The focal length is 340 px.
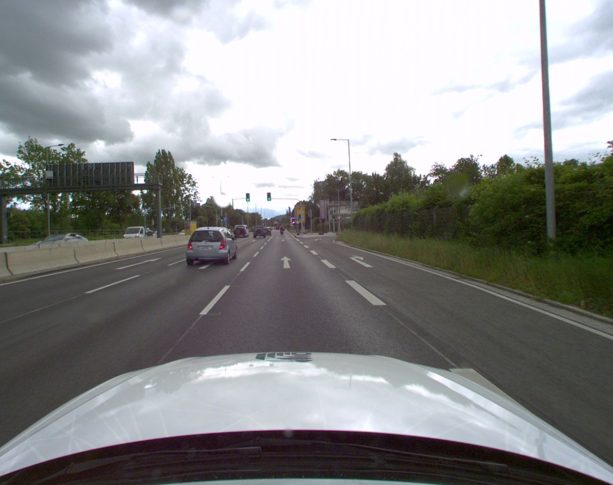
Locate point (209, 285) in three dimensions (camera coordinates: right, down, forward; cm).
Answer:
(-267, 113, 911)

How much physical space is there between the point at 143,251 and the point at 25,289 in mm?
12359

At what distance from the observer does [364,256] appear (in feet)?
56.2

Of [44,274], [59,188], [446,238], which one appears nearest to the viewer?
[44,274]

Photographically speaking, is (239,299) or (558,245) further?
(558,245)

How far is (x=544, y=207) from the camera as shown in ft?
32.1

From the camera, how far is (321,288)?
8.52m

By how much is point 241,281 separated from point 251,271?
213 cm

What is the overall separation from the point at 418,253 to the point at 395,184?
62.7 metres

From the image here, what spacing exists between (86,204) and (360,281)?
2366 inches

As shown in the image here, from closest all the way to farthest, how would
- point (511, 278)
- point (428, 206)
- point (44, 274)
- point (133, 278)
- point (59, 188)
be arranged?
point (511, 278) → point (133, 278) → point (44, 274) → point (428, 206) → point (59, 188)

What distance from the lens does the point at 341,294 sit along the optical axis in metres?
7.85

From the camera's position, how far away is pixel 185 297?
7371 mm

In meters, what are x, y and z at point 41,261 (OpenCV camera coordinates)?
(-9.63, 0.70, 11.65)

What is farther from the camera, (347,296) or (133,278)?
(133,278)

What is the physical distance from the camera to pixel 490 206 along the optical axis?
11129 millimetres

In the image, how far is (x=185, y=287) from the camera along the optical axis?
8706 millimetres

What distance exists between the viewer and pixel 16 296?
7.50 m

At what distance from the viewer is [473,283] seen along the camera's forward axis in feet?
30.6

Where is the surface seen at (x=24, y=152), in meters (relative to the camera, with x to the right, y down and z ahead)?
(-40.41, -12.64, 44.93)

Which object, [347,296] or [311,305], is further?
[347,296]

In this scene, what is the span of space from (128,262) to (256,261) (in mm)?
5687

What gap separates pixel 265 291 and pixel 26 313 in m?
4.67
